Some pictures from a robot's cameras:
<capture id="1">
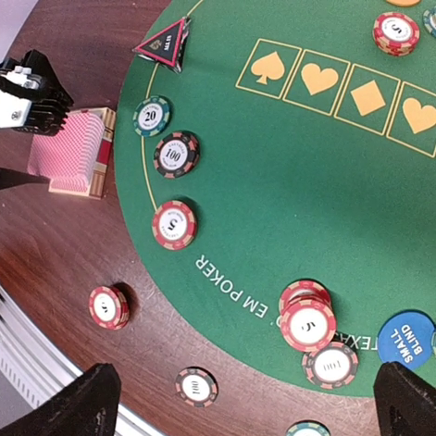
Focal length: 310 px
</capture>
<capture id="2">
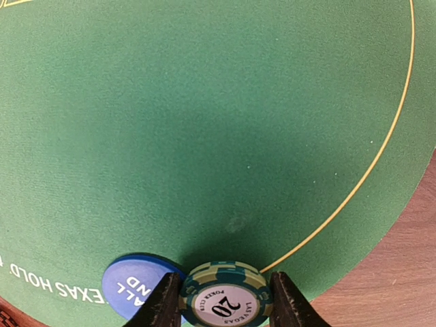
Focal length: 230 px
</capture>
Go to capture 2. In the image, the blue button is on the left.
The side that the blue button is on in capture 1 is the right.
